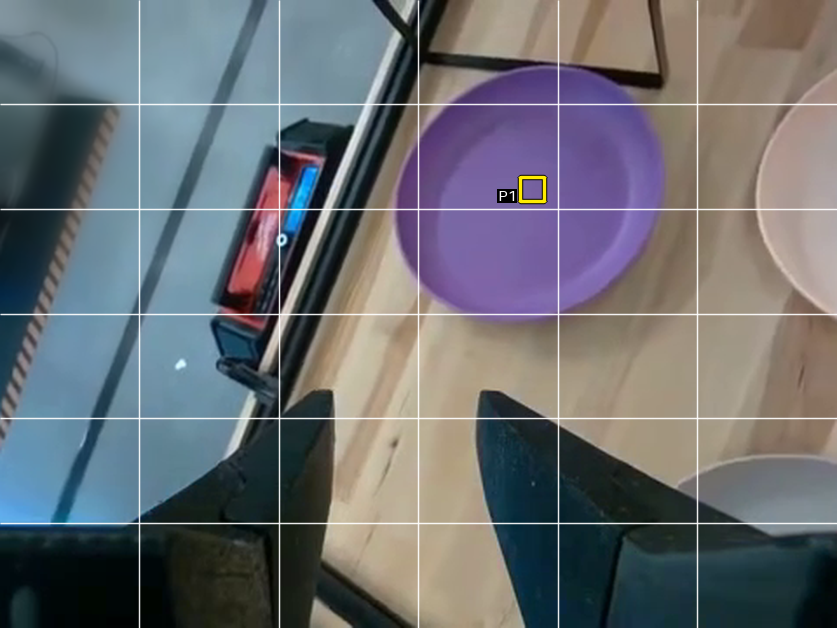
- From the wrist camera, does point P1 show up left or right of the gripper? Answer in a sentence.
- To reach point P1, the hand has to go right.
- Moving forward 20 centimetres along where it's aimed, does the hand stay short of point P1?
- Yes
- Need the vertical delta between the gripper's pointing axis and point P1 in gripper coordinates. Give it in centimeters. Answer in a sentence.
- The gripper-frame vertical offset from the gripper line to point P1 comes out to 0.1 centimetres up.
